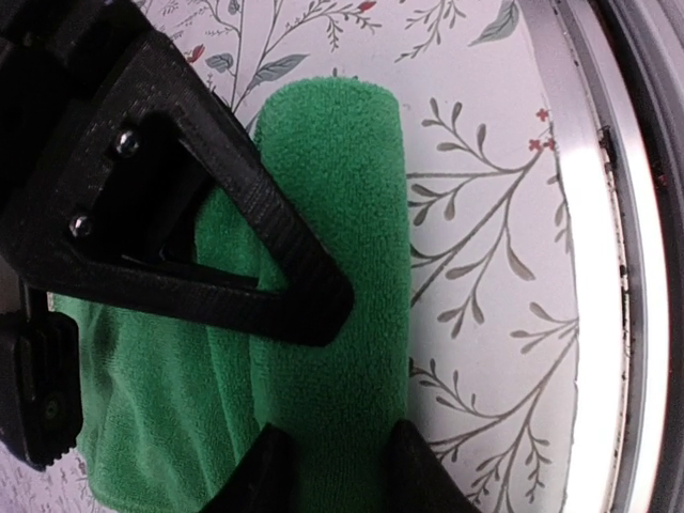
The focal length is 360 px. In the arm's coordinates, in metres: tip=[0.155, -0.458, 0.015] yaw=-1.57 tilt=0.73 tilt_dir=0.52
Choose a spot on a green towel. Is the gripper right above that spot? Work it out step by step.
Green towel: pixel (176, 390)
Where the gripper would land: (340, 435)
Gap right in the picture: about -0.055 m
Gap up in the picture: about 0.007 m
Picture right, in the arm's axes = (cos(yaw), sin(yaw)) = (cos(-1.57), sin(-1.57)) = (0.001, -1.000)
Picture up, in the arm's axes = (-sin(yaw), cos(yaw)) = (1.000, 0.001)
Move = gap right * picture right + gap up * picture up = -0.055 * (0.001, -1.000) + 0.007 * (1.000, 0.001) = (0.007, 0.055) m
New position = tip + move = (0.155, -0.458) + (0.007, 0.055) = (0.162, -0.403) m
Distance to move = sqrt(0.007^2 + 0.055^2) = 0.055 m
Lined up (within 0.02 m)? 0.055 >= 0.02, so no
